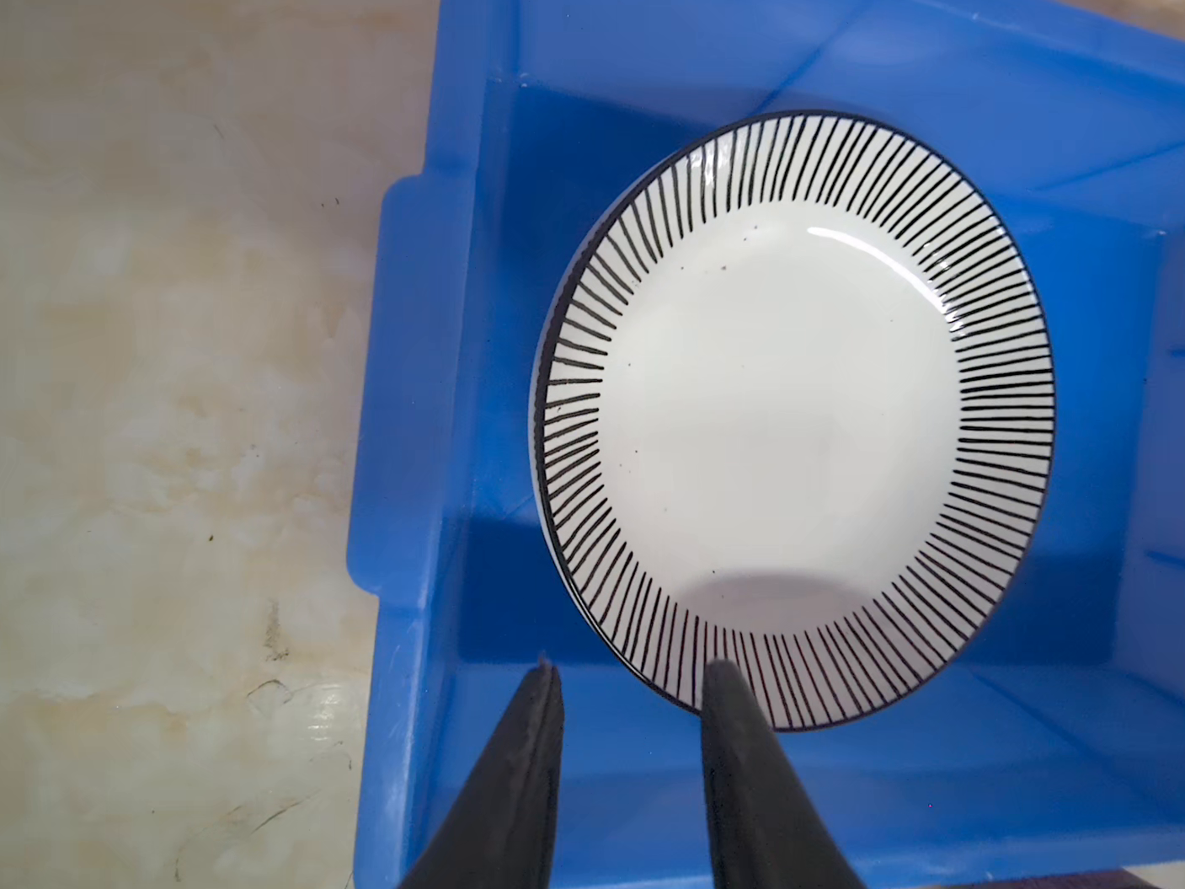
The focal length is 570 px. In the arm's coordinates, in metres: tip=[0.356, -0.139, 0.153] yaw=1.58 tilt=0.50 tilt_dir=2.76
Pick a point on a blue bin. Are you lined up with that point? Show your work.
Blue bin: at (1170, 709)
Where the gripper would land: (565, 562)
Offset right in the picture ≈ 0.286 m
Offset up in the picture ≈ -0.096 m
Picture right, in the arm's axes = (cos(yaw), sin(yaw)) = (cos(1.58), sin(1.58)) = (-0.009, 1.000)
Picture up, in the arm's axes = (-sin(yaw), cos(yaw)) = (-1.000, -0.009)
Move = offset right · picture right + offset up · picture up = 0.286 · (-0.009, 1.000) + (-0.096) · (-1.000, -0.009) = (0.093, 0.287) m
Target = tip + move = (0.356, -0.139) + (0.093, 0.287) = (0.449, 0.148) m
Length of the move = √(0.093² + 0.287²) = 0.302 m
Lined up (within 0.02 m)? 0.302 ≥ 0.02, so no
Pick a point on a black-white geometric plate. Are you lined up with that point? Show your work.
Black-white geometric plate: at (794, 379)
Where the gripper would land: (565, 562)
Offset right in the picture ≈ 0.092 m
Offset up in the picture ≈ 0.050 m
Picture right, in the arm's axes = (cos(yaw), sin(yaw)) = (cos(1.58), sin(1.58)) = (-0.009, 1.000)
Picture up, in the arm's axes = (-sin(yaw), cos(yaw)) = (-1.000, -0.009)
Move = offset right · picture right + offset up · picture up = 0.092 · (-0.009, 1.000) + 0.050 · (-1.000, -0.009) = (-0.051, 0.092) m
Target = tip + move = (0.356, -0.139) + (-0.051, 0.092) = (0.305, -0.047) m
Length of the move = √((-0.051)² + 0.092²) = 0.105 m
Lined up (within 0.02 m)? 0.105 ≥ 0.02, so no
